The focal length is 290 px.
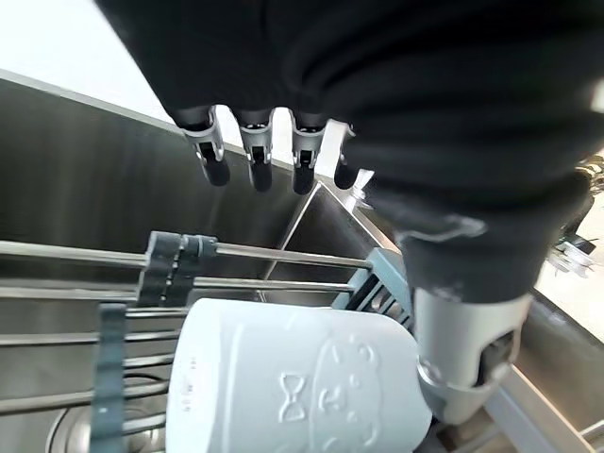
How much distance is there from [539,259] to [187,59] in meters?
0.081

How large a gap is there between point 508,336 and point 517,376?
0.158m

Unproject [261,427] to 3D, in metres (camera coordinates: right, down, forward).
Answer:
(-0.015, 0.062, 0.099)

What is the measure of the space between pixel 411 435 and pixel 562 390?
15.24 inches

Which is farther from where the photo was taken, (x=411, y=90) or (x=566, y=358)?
(x=566, y=358)

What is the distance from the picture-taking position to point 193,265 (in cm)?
17.0

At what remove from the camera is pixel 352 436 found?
4.53 inches

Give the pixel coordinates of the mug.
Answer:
(293, 392)

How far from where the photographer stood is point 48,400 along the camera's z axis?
0.435ft

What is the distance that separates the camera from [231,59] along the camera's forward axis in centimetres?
6.1

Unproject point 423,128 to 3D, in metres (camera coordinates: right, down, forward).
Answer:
(0.019, -0.019, 0.049)

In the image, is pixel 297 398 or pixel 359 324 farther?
pixel 359 324

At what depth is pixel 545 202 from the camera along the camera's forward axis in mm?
47

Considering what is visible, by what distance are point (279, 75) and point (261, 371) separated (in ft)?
0.314

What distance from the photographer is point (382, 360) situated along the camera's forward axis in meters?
0.137

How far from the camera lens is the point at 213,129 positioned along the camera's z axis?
14.0cm

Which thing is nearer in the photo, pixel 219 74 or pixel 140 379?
pixel 219 74

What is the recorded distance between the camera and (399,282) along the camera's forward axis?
23.0cm
